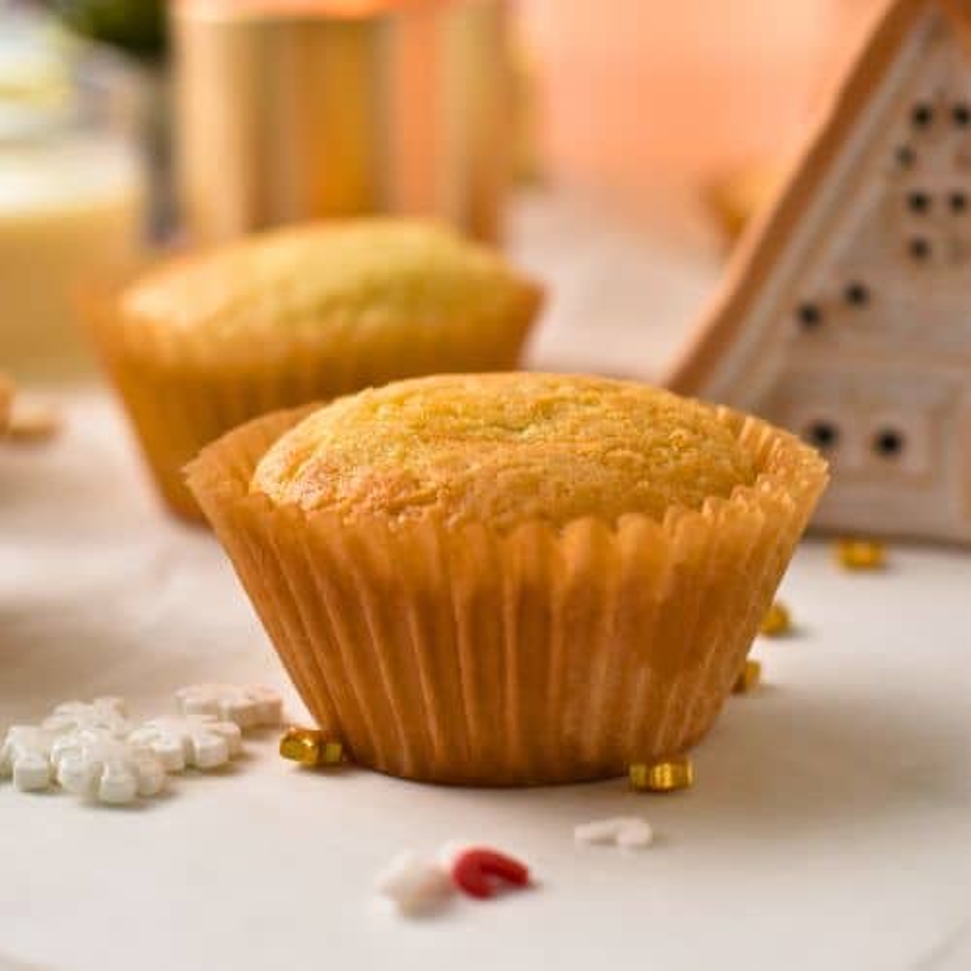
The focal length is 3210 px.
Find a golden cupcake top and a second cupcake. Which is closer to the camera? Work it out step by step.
Golden cupcake top: pixel (503, 451), depth ≈ 35.3 cm
Second cupcake: pixel (300, 329), depth ≈ 44.5 cm
Compare the depths: 35.3 < 44.5
Closer to the camera: golden cupcake top
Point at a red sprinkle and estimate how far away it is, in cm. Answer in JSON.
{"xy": [486, 872], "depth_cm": 33.0}
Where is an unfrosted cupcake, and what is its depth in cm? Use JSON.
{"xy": [511, 566], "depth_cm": 33.9}
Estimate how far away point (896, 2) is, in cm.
42.1
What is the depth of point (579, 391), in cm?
37.0
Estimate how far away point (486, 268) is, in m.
0.471
